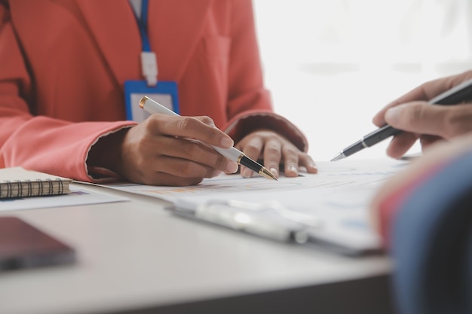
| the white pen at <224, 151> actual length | 131 millimeters |
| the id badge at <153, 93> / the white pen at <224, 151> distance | 316 millimeters |
